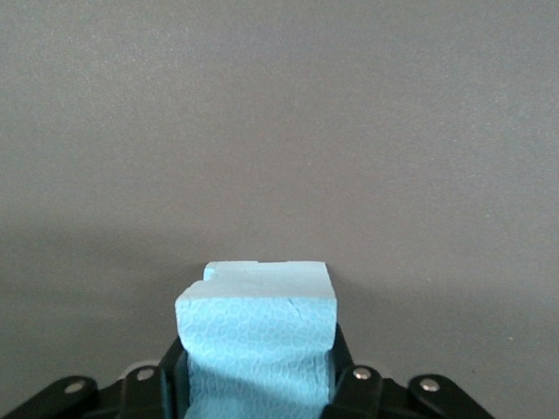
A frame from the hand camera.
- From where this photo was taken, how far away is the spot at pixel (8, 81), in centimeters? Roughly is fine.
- about 18 centimeters
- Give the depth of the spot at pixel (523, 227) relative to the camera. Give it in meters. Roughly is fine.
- about 0.19 meters
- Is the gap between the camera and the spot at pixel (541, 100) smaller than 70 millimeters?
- no
